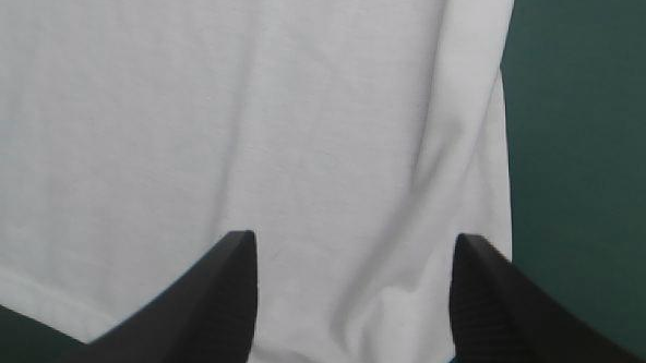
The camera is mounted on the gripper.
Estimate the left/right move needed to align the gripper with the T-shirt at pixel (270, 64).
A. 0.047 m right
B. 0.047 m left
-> B
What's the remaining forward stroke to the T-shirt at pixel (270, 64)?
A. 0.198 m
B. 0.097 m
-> A
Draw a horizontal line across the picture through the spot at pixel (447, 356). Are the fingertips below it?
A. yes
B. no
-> B
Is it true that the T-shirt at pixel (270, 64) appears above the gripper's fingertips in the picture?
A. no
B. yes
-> B
